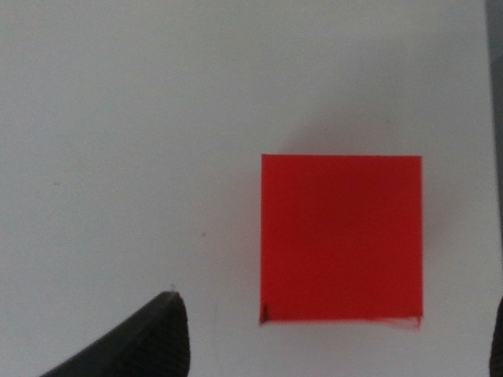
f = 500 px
The along-axis distance from the fingertips to the red cube near (x=343, y=237) works out to 4.0 centimeters.
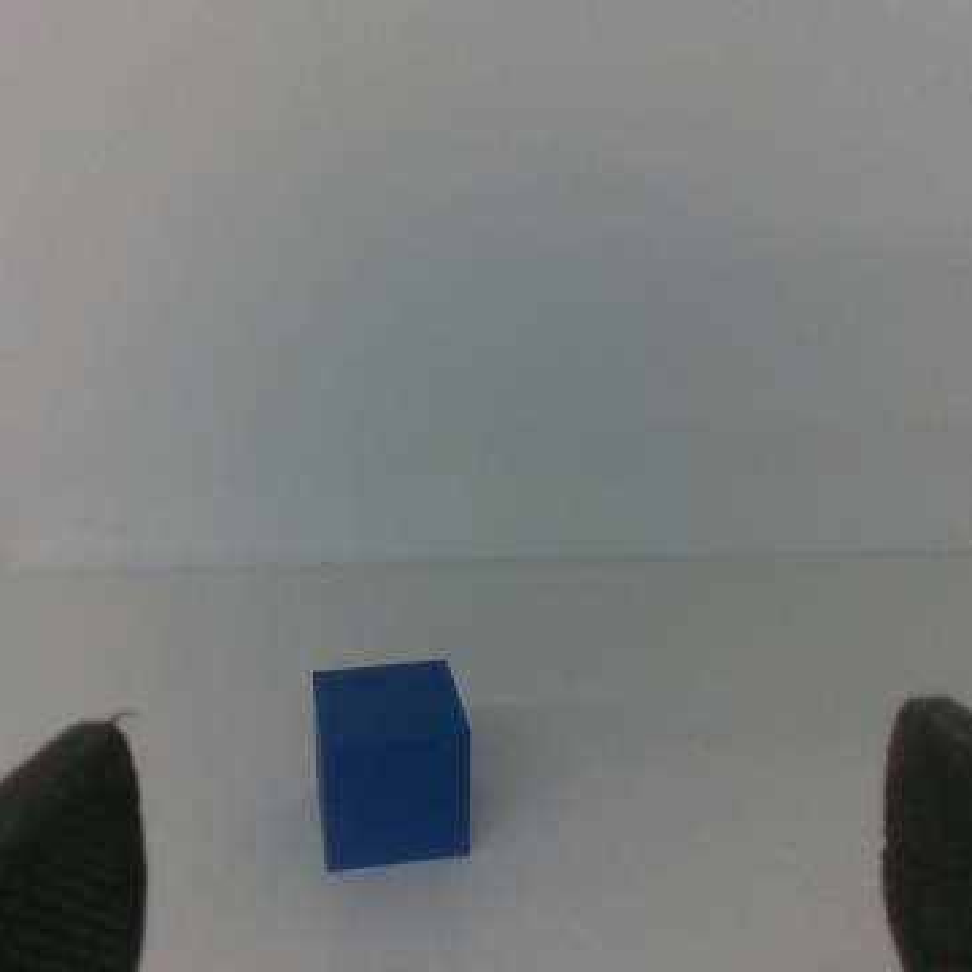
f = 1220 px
The along-axis distance from the fingertips to the blue cube near (x=395, y=765) works out to 24.8 centimeters.
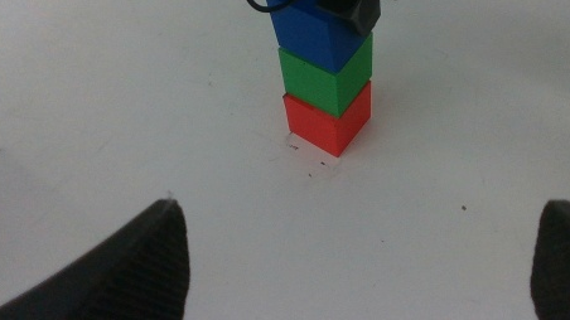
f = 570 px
The along-axis distance from the fingertips to the red cube near (x=328, y=122) works out to 30.2 centimeters.
